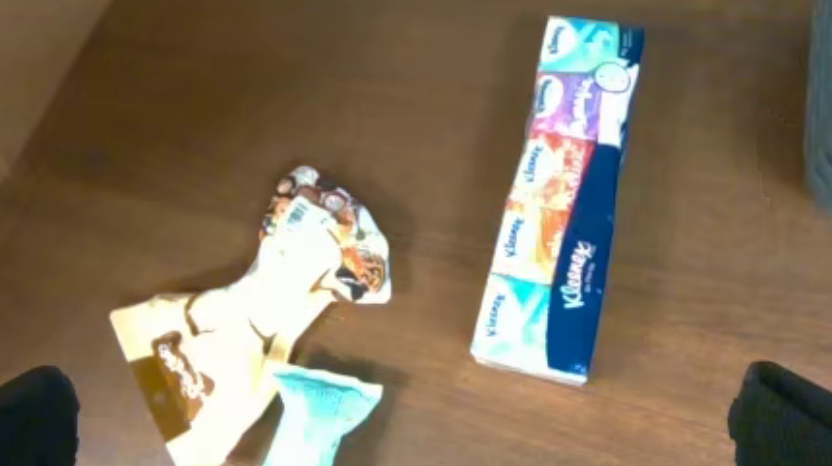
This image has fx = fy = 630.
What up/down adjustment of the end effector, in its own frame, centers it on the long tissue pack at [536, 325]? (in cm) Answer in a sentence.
The up/down offset of the long tissue pack at [536, 325] from the tool axis, in the gripper frame, is 18.3 cm down.

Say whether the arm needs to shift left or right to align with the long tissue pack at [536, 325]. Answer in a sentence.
In this image, the long tissue pack at [536, 325] sits on the gripper's right.

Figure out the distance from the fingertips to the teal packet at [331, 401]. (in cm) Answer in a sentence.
From the fingertips, the distance to the teal packet at [331, 401] comes to 36.1 cm.

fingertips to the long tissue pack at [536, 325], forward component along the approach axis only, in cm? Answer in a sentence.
Along where the gripper points, the separation between its tips and the long tissue pack at [536, 325] is 24.3 cm.

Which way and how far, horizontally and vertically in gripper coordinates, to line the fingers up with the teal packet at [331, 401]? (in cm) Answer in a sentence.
To line the gripper up with the teal packet at [331, 401] in its own frame, it should move 6.7 cm left and 25.3 cm down.

